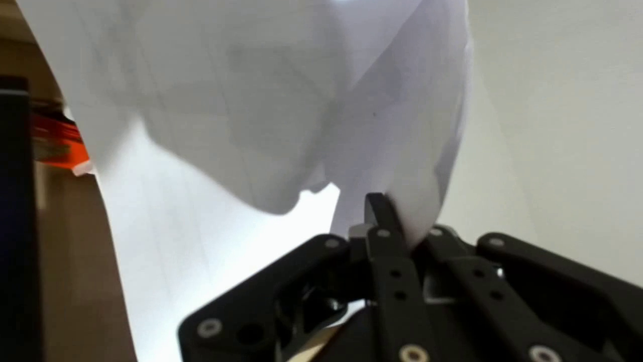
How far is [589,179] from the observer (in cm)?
115.5

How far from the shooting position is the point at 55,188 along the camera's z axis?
563 mm

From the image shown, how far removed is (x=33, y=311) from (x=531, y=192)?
1.429 m

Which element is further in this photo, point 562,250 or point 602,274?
point 562,250

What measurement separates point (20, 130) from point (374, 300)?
0.335m

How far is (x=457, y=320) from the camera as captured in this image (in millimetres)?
90

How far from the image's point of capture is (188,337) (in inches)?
3.15

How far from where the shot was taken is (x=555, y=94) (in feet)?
3.887

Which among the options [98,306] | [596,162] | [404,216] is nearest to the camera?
[404,216]

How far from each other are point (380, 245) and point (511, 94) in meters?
1.408

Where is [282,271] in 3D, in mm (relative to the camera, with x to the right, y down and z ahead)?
(-12, 25, 105)

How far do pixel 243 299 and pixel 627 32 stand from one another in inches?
51.73

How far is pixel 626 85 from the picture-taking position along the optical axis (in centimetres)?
102.7

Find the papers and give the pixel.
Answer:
(201, 115)

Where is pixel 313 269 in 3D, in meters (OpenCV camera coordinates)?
(-0.003, 0.025, 0.107)

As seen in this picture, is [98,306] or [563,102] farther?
[563,102]

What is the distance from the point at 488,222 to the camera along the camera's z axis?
1.336 metres

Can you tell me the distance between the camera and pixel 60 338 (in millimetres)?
523
